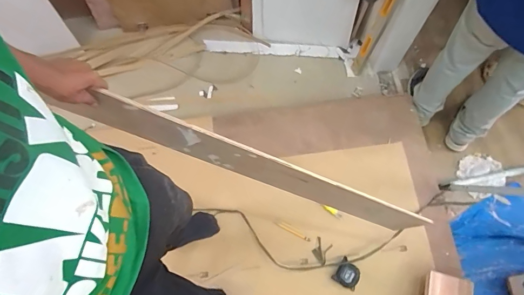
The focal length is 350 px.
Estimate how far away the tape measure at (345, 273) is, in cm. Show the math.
Edges: (355, 265), (342, 286)
Actual size ≈ 8.8 cm
Size in the image = √((355 − 342)² + (286 − 265)²) = 25 px
Distance from the camera = focal length × actual size / size in the image = 350 × 8.8 / 25 = 123.2 cm
